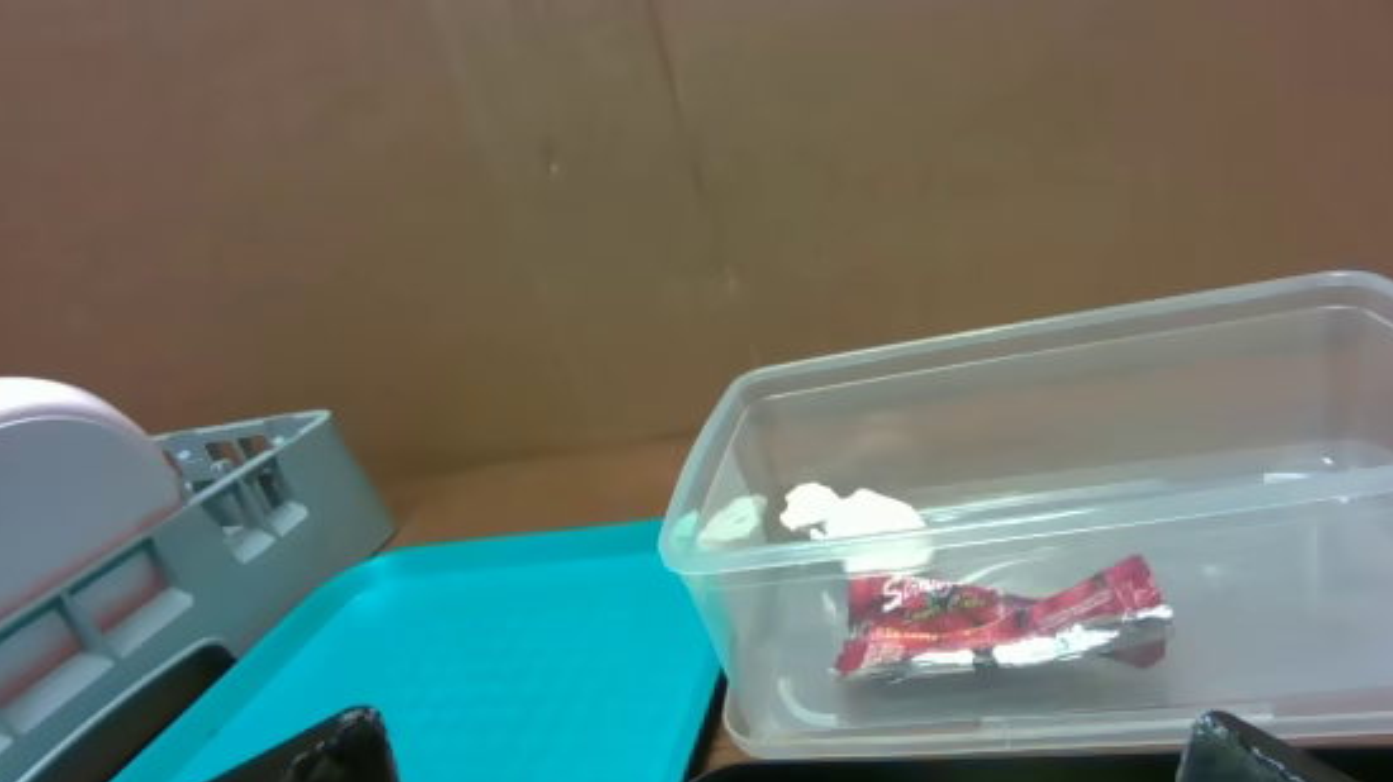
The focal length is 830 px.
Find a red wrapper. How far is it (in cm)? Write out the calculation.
Pixel: (933, 628)
Edge pixels: (850, 623), (1169, 609)
Size in the image = √((1169 − 850)² + (623 − 609)²) = 319 px
True size ≈ 11.5 cm
Depth = focal length × true size / size in the image = 830 × 11.5 / 319 = 29.9 cm
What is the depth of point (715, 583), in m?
0.291
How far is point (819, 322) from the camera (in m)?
0.605
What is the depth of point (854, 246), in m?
0.575
